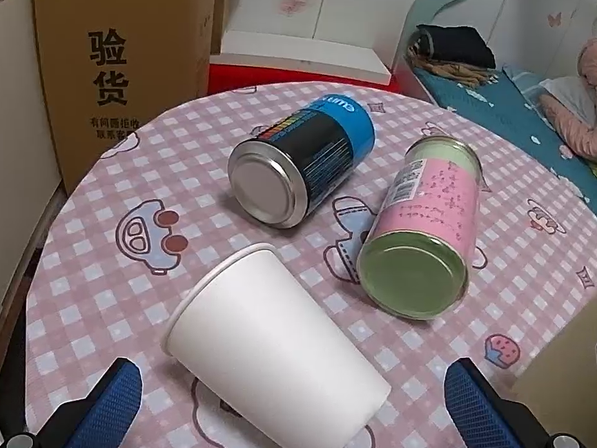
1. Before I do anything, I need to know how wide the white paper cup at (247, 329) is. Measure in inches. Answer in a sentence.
A gripper closing on the white paper cup at (247, 329) needs an opening of about 2.3 in.
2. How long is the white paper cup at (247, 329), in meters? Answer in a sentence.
The true length of the white paper cup at (247, 329), not its pixel size, is 0.087 m.
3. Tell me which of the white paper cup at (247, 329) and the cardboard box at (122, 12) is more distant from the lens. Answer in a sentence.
Depth comparison of the white paper cup at (247, 329) and the cardboard box at (122, 12): the farther is the cardboard box.
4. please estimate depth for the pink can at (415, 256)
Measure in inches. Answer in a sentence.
The pink can at (415, 256) lies at roughly 8.2 in from the camera.
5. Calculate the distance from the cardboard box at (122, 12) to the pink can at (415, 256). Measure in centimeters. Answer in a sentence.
The cardboard box at (122, 12) and the pink can at (415, 256) are 91.8 cm apart.
